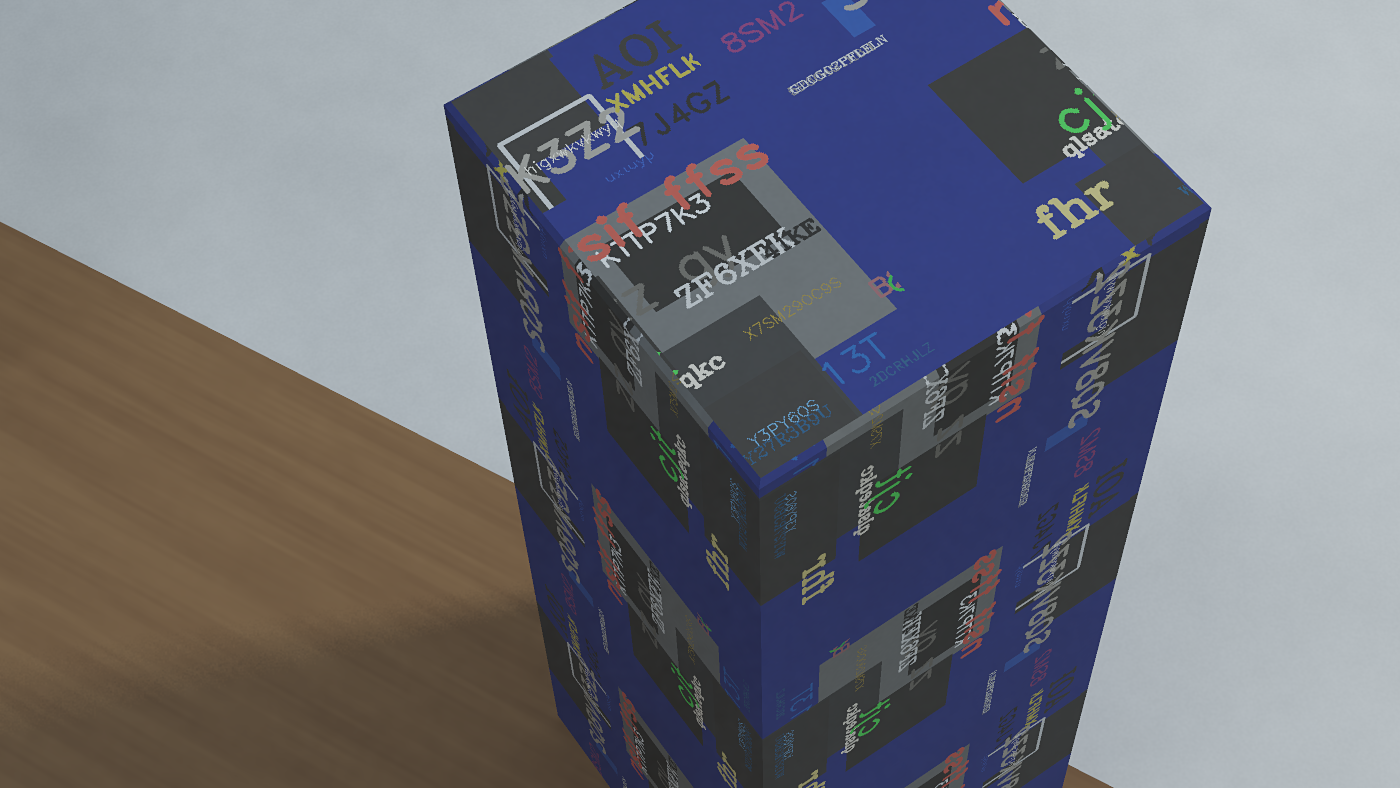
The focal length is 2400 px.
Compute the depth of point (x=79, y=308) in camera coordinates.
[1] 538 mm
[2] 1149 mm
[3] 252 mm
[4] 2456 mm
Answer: 1
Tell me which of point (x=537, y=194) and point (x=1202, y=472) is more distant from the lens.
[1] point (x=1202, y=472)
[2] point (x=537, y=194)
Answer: 1
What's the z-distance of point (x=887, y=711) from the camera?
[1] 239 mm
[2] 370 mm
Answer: 2
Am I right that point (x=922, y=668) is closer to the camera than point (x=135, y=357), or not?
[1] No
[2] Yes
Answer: 2
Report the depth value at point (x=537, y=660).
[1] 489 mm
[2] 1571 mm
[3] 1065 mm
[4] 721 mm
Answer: 1
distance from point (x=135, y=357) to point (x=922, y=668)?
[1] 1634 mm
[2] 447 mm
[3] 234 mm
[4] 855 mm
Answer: 3
